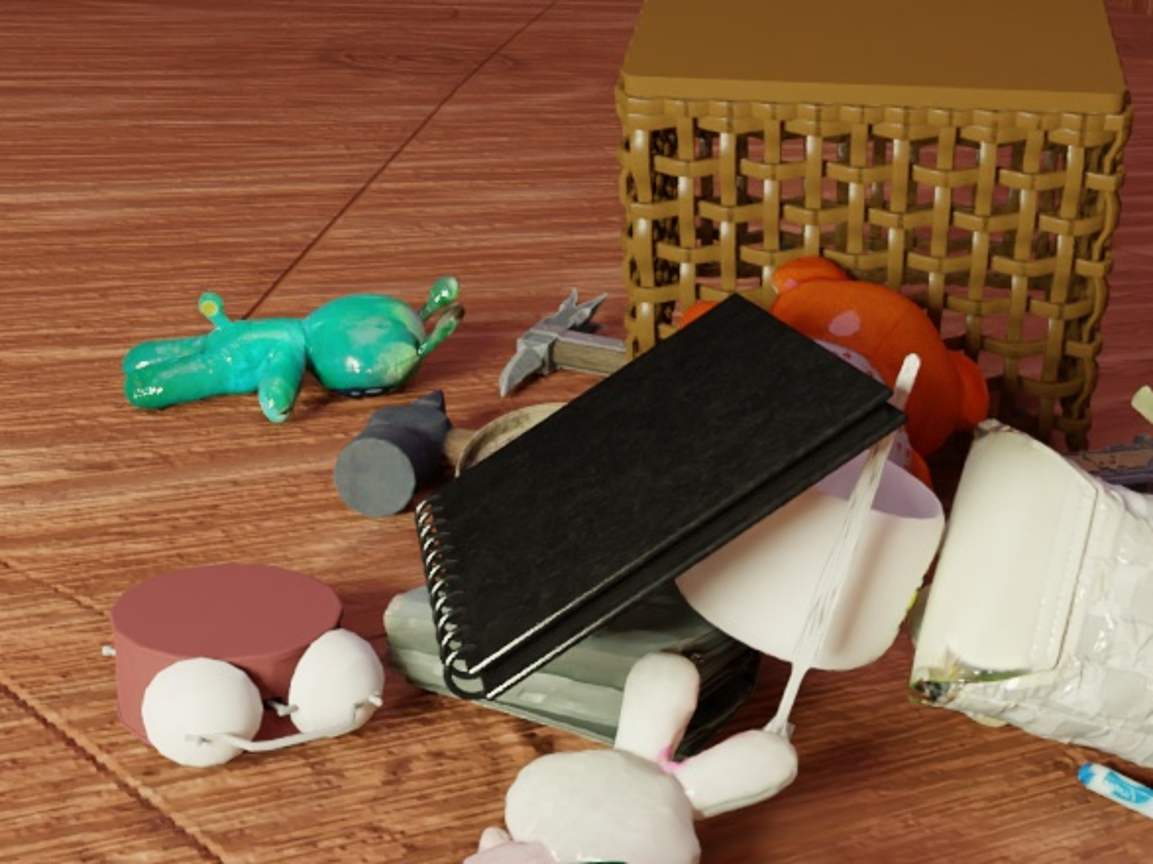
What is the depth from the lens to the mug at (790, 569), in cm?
70.4
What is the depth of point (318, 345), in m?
0.976
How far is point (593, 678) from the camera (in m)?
0.687
